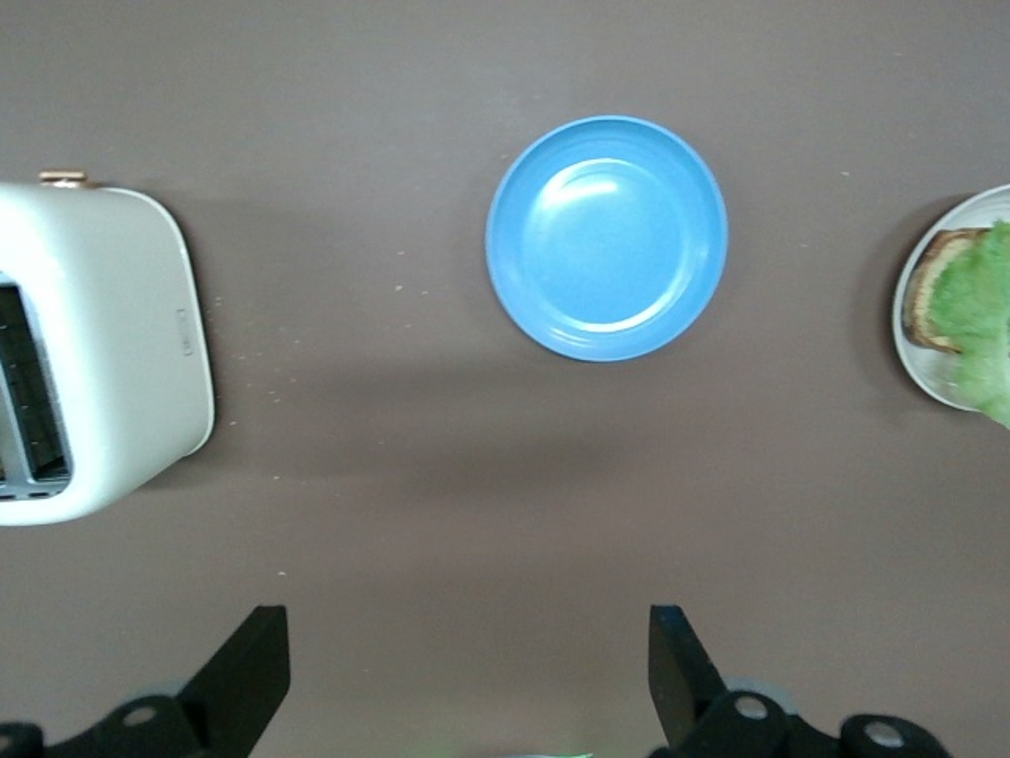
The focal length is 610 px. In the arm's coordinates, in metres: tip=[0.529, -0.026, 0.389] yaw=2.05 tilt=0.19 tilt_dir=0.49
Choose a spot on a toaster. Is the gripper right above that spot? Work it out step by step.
Toaster: pixel (106, 394)
Spot straight below the gripper: (496, 335)
Offset right in the picture: about -0.252 m
Offset up in the picture: about -0.002 m
Picture right, in the arm's axes = (cos(yaw), sin(yaw)) = (cos(2.05), sin(2.05)) = (-0.461, 0.887)
Picture up, in the arm's axes = (-sin(yaw), cos(yaw)) = (-0.887, -0.461)
Move = offset right * picture right + offset up * picture up = -0.252 * (-0.461, 0.887) + (-0.002) * (-0.887, -0.461) = (0.118, -0.223) m
New position = tip + move = (0.529, -0.026) + (0.118, -0.223) = (0.647, -0.249) m
Length of the move = sqrt(0.118^2 + (-0.223)^2) = 0.252 m
Lined up (within 0.02 m)? 0.252 >= 0.02, so no
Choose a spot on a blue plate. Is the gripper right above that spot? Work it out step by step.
Blue plate: pixel (605, 240)
Spot straight below the gripper: (496, 335)
Offset right in the picture: about 0.096 m
Offset up in the picture: about 0.081 m
Picture right, in the arm's axes = (cos(yaw), sin(yaw)) = (cos(2.05), sin(2.05)) = (-0.461, 0.887)
Picture up, in the arm's axes = (-sin(yaw), cos(yaw)) = (-0.887, -0.461)
Move = offset right * picture right + offset up * picture up = 0.096 * (-0.461, 0.887) + 0.081 * (-0.887, -0.461) = (-0.116, 0.048) m
New position = tip + move = (0.529, -0.026) + (-0.116, 0.048) = (0.413, 0.022) m
Length of the move = sqrt((-0.116)^2 + 0.048^2) = 0.126 m
Lined up (within 0.02 m)? 0.126 >= 0.02, so no
